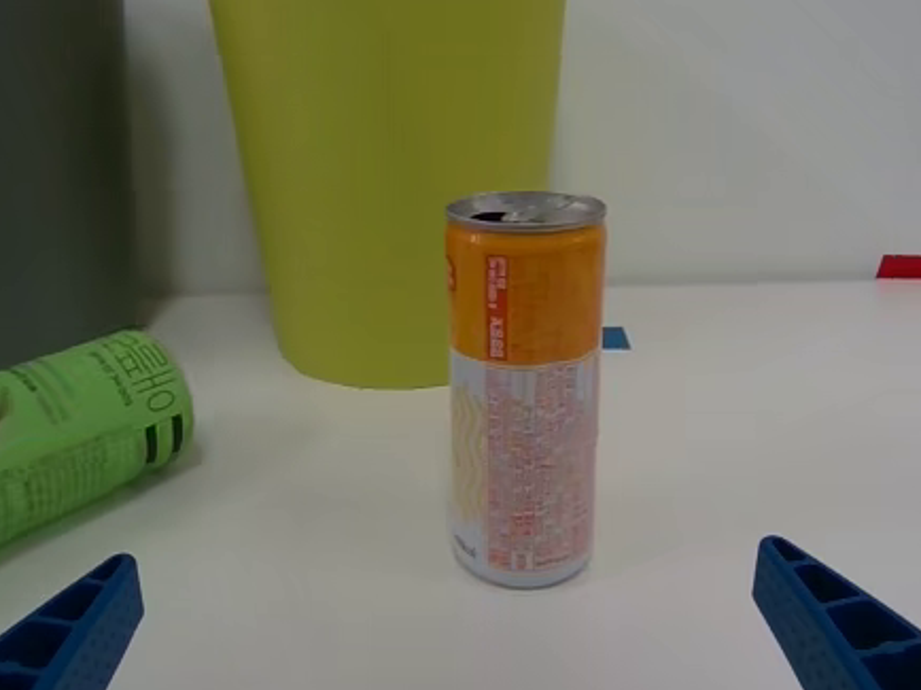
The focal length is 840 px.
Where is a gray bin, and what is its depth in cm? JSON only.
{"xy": [30, 160], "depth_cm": 43.5}
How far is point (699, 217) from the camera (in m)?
0.605
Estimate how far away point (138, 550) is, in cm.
32.4
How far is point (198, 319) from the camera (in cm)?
57.4
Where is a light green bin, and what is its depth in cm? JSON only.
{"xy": [385, 147], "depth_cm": 39.9}
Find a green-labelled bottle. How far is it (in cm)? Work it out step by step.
Position in the image: (47, 442)
Edges: (10, 370), (80, 511)
Size in the image = √((80 - 10)² + (511 - 370)²) = 157 px
Real size ≈ 6.3 cm
Distance from the camera = focal length × real size / size in the image = 840 × 6.3 / 157 = 33.7 cm
